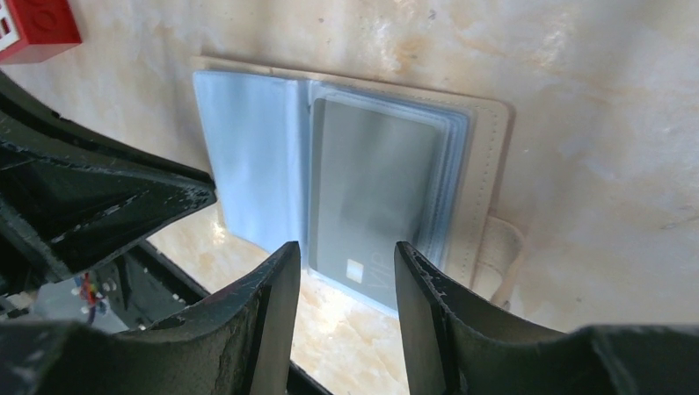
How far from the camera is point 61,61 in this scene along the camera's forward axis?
0.998 ft

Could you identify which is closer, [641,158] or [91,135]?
[641,158]

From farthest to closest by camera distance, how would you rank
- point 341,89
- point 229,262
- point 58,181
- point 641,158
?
point 229,262, point 58,181, point 341,89, point 641,158

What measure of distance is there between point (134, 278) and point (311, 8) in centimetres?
33.0

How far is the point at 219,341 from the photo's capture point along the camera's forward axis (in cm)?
6.0

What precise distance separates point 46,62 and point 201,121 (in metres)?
0.223

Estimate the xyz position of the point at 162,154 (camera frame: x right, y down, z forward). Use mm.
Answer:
(-128, -30, 261)

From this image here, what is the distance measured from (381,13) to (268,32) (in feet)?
0.193

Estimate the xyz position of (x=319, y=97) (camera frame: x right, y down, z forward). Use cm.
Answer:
(-1.2, -4.1, 15.8)

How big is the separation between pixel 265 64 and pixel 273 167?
4.8 centimetres

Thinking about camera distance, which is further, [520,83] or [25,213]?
[25,213]

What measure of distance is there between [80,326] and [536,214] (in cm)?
12.9

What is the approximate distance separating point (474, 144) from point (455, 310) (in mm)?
71

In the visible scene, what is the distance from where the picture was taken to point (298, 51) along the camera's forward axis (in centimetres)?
16.4

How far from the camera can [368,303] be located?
0.601ft

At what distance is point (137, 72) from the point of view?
0.244m

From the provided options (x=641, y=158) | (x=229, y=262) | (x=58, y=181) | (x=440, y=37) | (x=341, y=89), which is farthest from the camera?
(x=229, y=262)

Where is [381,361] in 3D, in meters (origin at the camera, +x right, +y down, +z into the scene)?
(0.017, 0.088, 0.203)

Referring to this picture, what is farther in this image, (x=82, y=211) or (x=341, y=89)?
(x=82, y=211)

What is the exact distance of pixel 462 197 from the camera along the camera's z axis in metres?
0.142

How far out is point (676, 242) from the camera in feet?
0.352

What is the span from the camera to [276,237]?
0.207 meters

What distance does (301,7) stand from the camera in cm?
15.5
